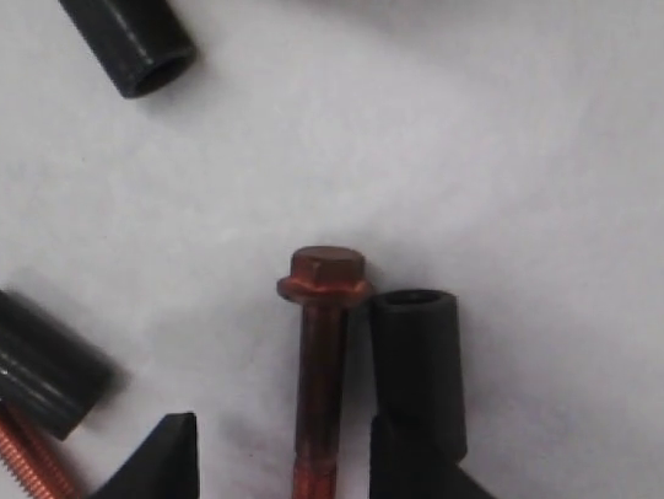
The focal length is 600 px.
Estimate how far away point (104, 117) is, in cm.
13.0
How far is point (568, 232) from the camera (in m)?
0.130
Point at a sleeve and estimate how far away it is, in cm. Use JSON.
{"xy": [417, 357], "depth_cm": 12.1}
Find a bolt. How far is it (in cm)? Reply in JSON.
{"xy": [319, 407], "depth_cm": 12.6}
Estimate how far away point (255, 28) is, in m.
0.125
